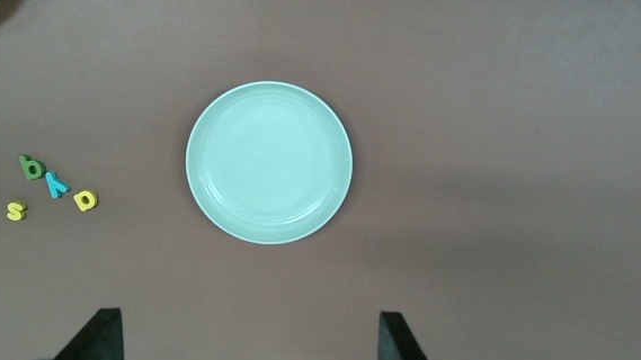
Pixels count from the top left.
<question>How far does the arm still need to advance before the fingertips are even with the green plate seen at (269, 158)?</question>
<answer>Approximately 38cm.</answer>
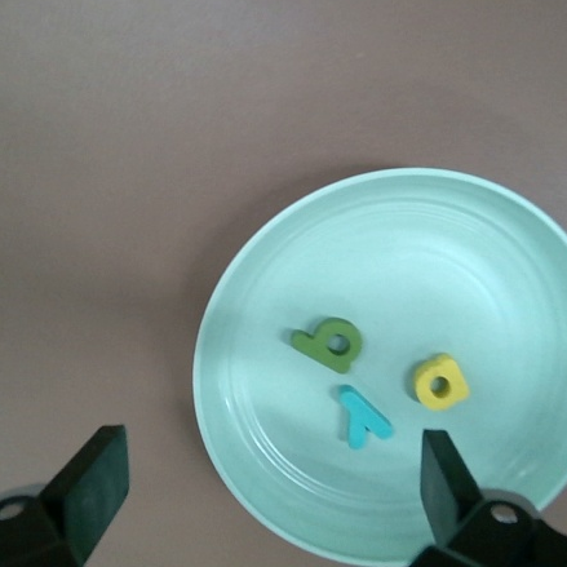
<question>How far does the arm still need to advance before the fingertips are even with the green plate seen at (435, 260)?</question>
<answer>Approximately 9cm.</answer>
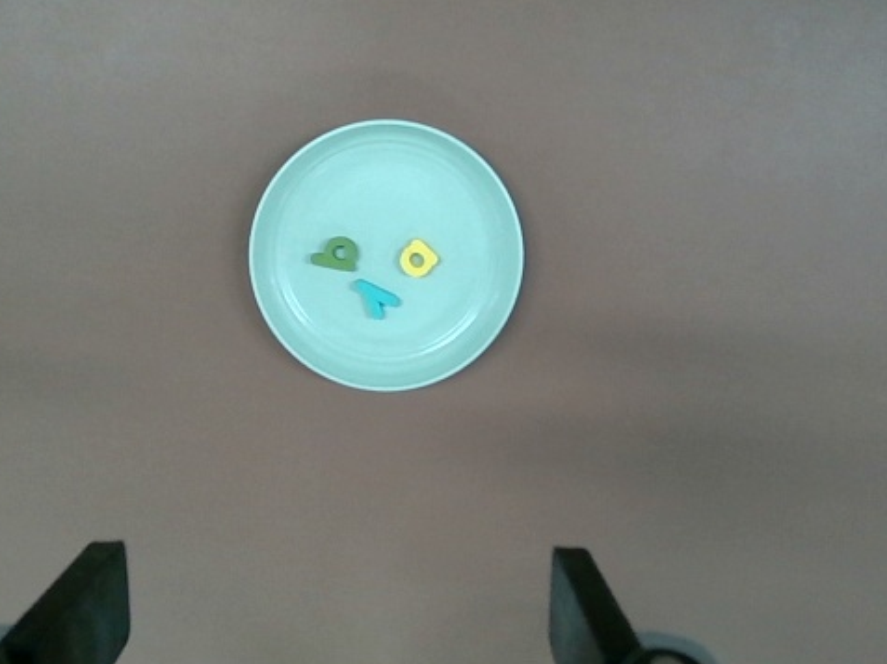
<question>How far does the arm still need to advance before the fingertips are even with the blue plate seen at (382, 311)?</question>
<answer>Approximately 39cm.</answer>
